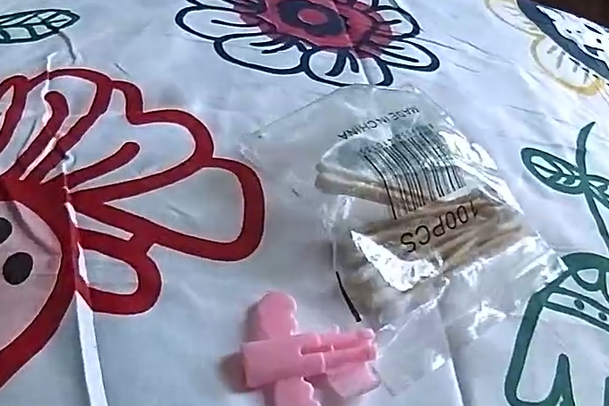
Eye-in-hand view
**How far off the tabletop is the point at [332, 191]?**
It's 2.0 cm up.

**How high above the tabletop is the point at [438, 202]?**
It's 1.8 cm up.

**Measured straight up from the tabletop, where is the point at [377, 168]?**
Its height is 2.8 cm.

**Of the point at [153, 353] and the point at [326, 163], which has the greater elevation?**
The point at [326, 163] is higher.

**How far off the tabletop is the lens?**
The camera is at 13.8 cm.

